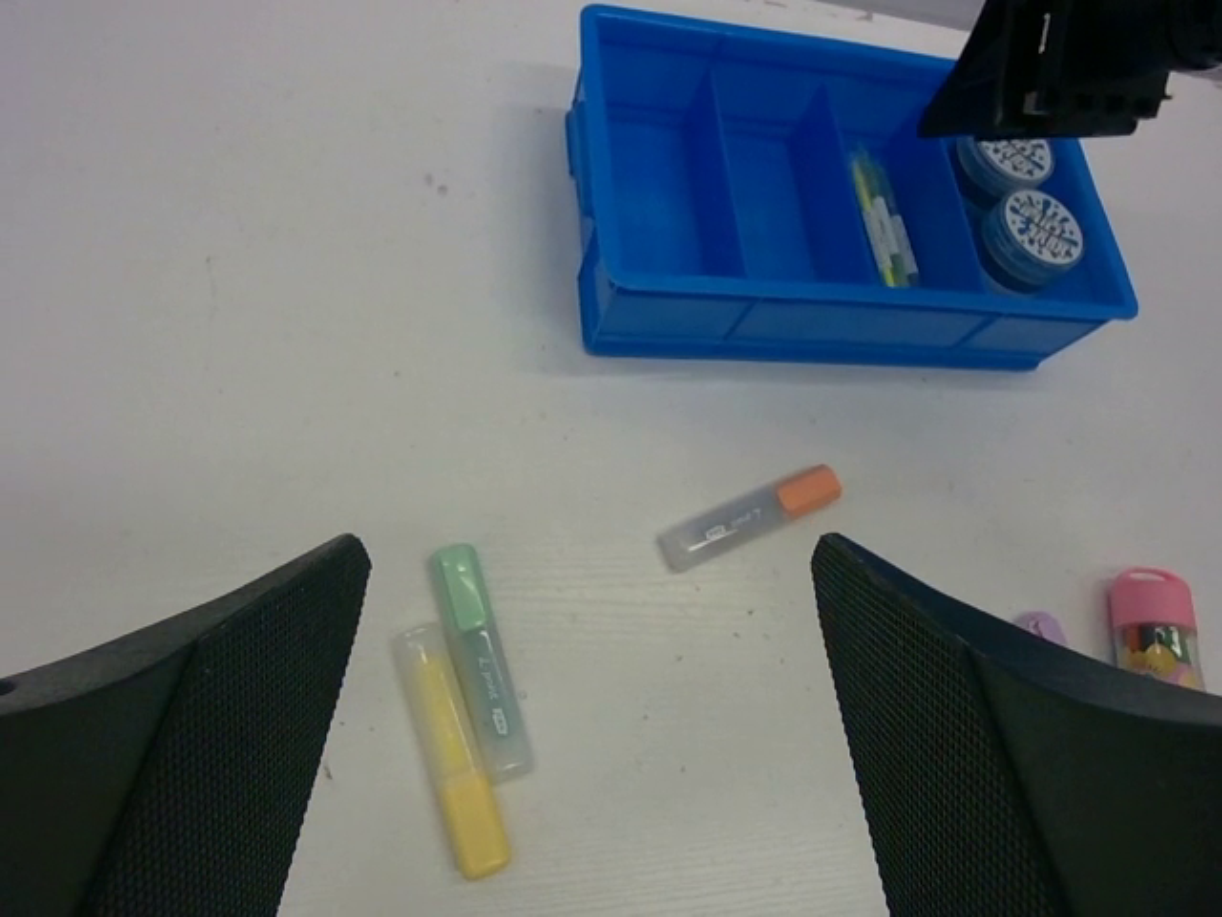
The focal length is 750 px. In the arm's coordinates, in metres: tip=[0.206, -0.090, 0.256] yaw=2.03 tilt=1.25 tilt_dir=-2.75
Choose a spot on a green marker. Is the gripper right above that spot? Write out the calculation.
Green marker: pixel (480, 660)
Spot straight below the gripper: (496, 701)
Error right in the image ≈ -0.008 m
Error up in the image ≈ 0.020 m
Image right, in the arm's axes = (cos(yaw), sin(yaw)) = (cos(2.03), sin(2.03)) = (-0.443, 0.896)
Image up, in the arm's axes = (-sin(yaw), cos(yaw)) = (-0.896, -0.443)
Move = error right × image right + error up × image up = -0.008 × (-0.443, 0.896) + 0.020 × (-0.896, -0.443) = (-0.014, -0.016) m
Goal = tip + move = (0.206, -0.090) + (-0.014, -0.016) = (0.192, -0.106) m
Distance to move = √((-0.014)² + (-0.016)²) = 0.021 m
Lined up (within 0.02 m)? 0.021 ≥ 0.02, so no
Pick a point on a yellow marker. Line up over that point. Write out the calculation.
Yellow marker: pixel (453, 784)
Spot straight below the gripper: (496, 701)
Error right in the image ≈ -0.017 m
Error up in the image ≈ -0.037 m
Image right, in the arm's axes = (cos(yaw), sin(yaw)) = (cos(2.03), sin(2.03)) = (-0.443, 0.896)
Image up, in the arm's axes = (-sin(yaw), cos(yaw)) = (-0.896, -0.443)
Move = error right × image right + error up × image up = -0.017 × (-0.443, 0.896) + (-0.037) × (-0.896, -0.443) = (0.041, 0.001) m
Goal = tip + move = (0.206, -0.090) + (0.041, 0.001) = (0.247, -0.089) m
Distance to move = √(0.041² + 0.001²) = 0.041 m
Lined up before moving (within 0.02 m)? 0.041 ≥ 0.02, so no
